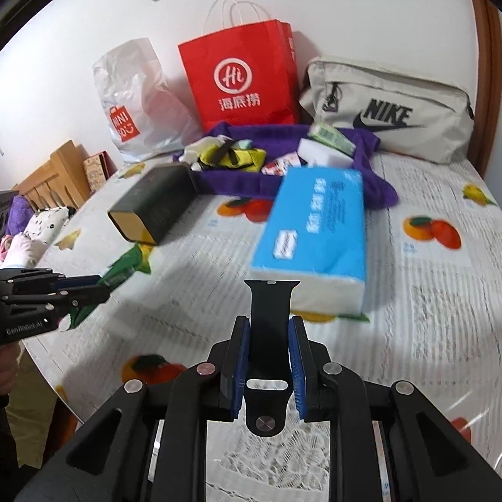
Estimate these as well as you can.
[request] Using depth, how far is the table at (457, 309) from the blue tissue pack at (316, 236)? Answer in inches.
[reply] 6.3 inches
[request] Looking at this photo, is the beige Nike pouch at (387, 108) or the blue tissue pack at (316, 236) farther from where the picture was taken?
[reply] the beige Nike pouch
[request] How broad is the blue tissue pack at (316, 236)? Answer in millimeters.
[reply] 86 millimeters
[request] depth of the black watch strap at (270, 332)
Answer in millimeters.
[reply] 122 millimeters
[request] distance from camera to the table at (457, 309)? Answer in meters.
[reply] 0.176 meters
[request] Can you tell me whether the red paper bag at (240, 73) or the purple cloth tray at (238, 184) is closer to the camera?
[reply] the purple cloth tray
